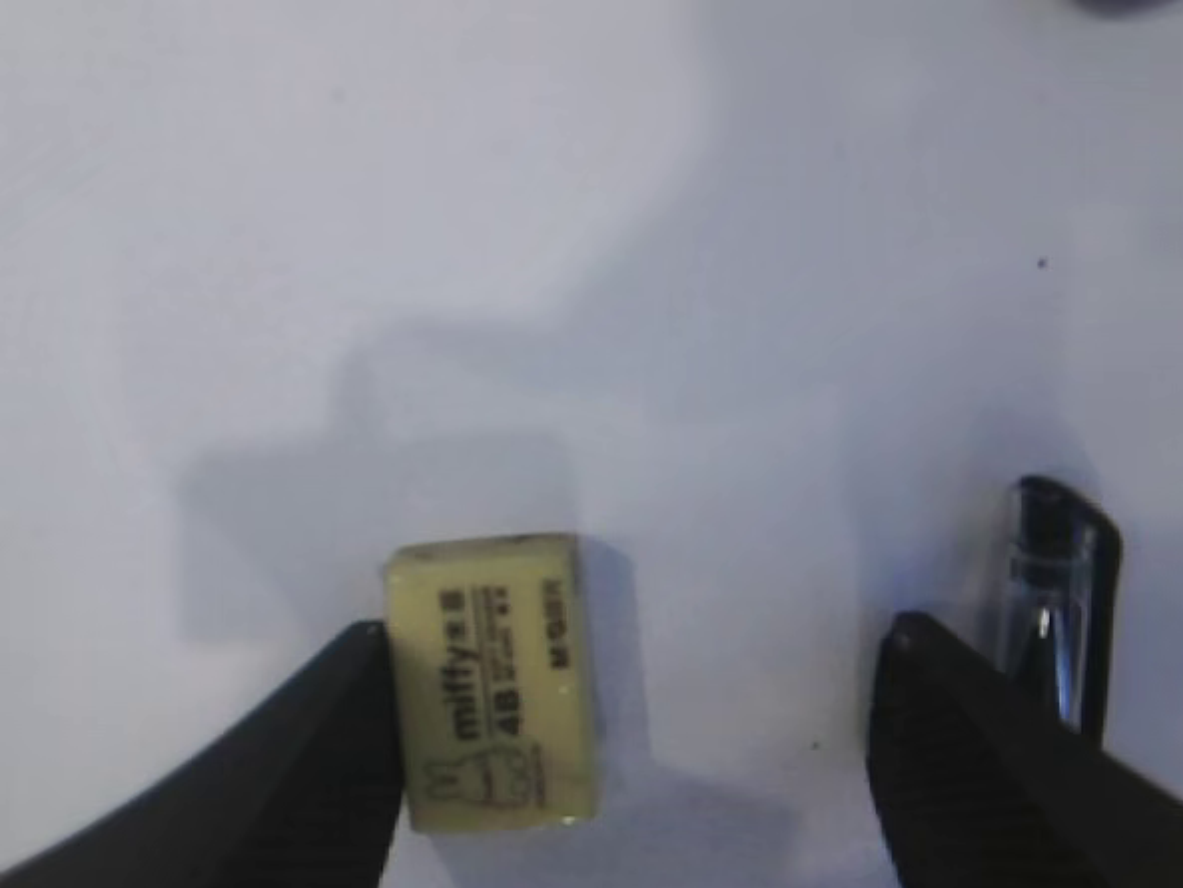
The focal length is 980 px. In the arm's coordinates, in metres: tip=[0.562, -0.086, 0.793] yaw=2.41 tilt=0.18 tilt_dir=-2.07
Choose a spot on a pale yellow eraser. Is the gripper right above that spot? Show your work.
Pale yellow eraser: at (485, 617)
Going straight down, the gripper lands at: (633, 646)
Gap right in the image ≈ -0.016 m
Gap up in the image ≈ 0.009 m
Image right, in the arm's axes = (cos(yaw), sin(yaw)) = (cos(2.41), sin(2.41)) = (-0.744, 0.668)
Image up, in the arm's axes = (-sin(yaw), cos(yaw)) = (-0.668, -0.744)
Move = gap right * image right + gap up * image up = -0.016 * (-0.744, 0.668) + 0.009 * (-0.668, -0.744) = (0.006, -0.017) m
Target = tip + move = (0.562, -0.086) + (0.006, -0.017) = (0.568, -0.103) m
Distance to move = sqrt(0.006^2 + (-0.017)^2) = 0.018 m
Lined up (within 0.02 m)? 0.018 < 0.02, so yes
